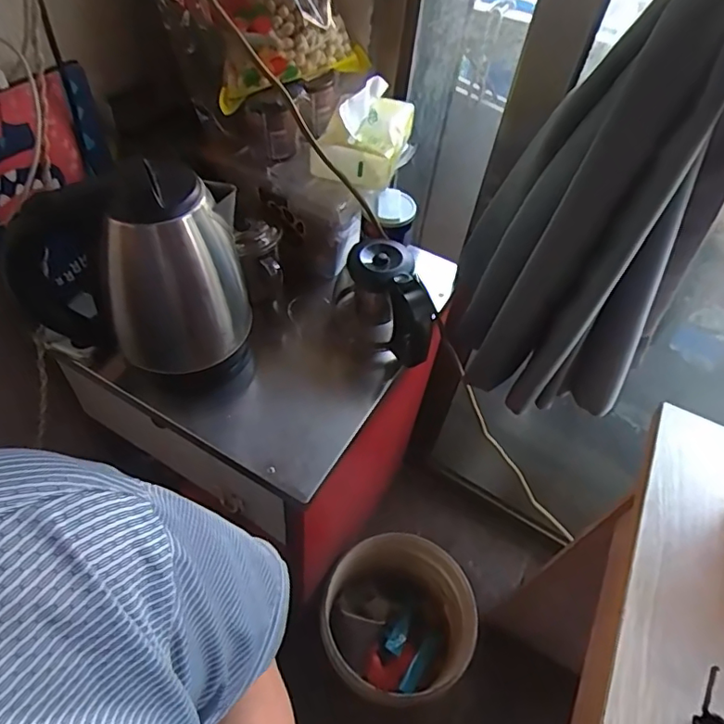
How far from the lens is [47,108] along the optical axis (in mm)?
507

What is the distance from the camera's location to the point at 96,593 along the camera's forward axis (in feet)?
0.670

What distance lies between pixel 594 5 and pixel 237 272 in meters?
0.443

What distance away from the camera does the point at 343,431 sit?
1.971 feet

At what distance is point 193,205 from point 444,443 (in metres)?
1.000

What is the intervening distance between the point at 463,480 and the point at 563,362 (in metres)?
0.784

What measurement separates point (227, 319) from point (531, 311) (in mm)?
336

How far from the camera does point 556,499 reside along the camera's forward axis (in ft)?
4.180

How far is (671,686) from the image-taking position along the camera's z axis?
42.9 centimetres

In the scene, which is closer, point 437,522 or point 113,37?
point 113,37

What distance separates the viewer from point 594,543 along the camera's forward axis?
75.0 centimetres

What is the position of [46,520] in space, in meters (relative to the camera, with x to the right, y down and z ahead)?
(-0.118, 0.059, 0.202)

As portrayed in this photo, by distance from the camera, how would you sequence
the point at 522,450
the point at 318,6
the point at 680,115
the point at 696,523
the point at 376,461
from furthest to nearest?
the point at 522,450, the point at 376,461, the point at 318,6, the point at 696,523, the point at 680,115

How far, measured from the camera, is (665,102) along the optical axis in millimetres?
437

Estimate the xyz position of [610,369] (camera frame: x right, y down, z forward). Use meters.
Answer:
(0.290, 0.009, 0.638)

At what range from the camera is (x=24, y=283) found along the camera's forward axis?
1.653 feet

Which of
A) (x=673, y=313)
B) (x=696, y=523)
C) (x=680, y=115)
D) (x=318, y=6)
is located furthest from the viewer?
(x=673, y=313)

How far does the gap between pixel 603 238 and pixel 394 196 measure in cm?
25.7

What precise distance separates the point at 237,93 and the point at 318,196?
0.141 metres

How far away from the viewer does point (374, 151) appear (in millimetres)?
596

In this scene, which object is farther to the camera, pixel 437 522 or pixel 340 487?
pixel 437 522

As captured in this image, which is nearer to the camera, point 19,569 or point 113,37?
point 19,569

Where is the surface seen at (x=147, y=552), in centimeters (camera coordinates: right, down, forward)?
(-9.4, 8.4, 23.9)
